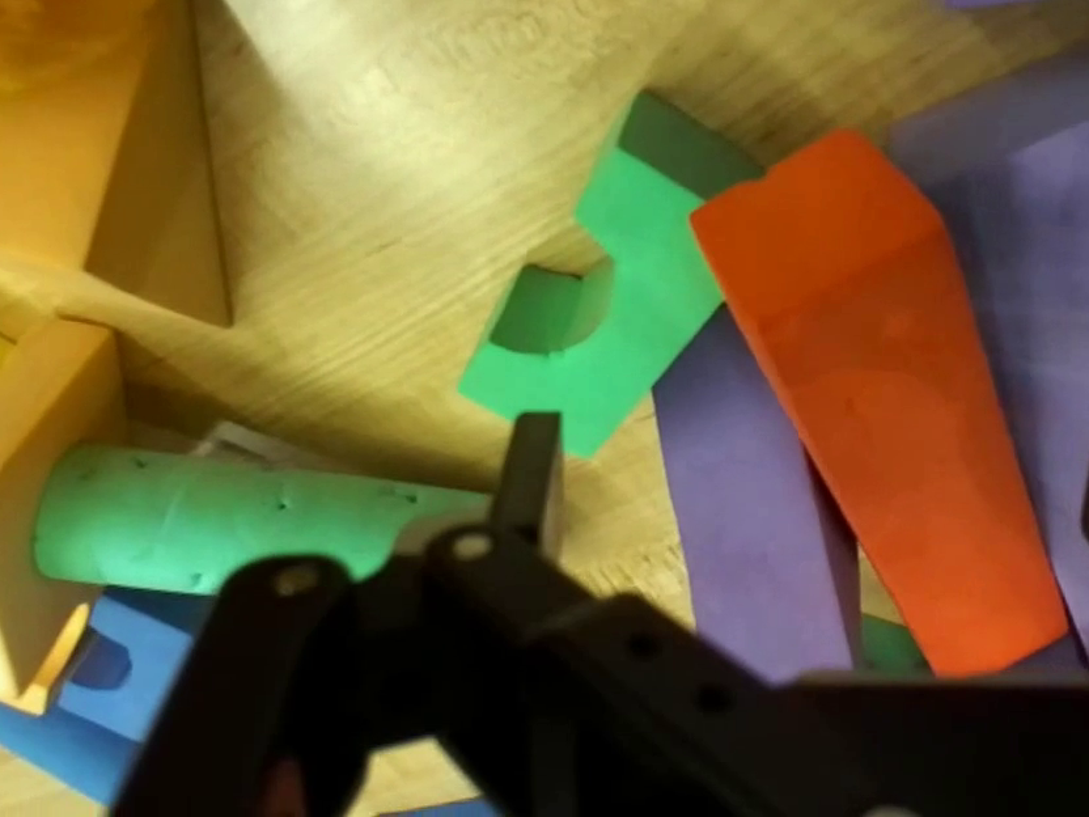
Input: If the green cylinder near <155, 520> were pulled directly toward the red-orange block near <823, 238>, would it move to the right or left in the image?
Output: right
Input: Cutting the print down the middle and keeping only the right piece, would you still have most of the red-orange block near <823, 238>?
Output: yes
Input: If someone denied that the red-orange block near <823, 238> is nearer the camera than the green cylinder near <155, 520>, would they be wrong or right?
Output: wrong
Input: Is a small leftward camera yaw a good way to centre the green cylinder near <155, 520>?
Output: yes
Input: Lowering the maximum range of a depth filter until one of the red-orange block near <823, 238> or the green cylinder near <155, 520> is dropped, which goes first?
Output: the green cylinder
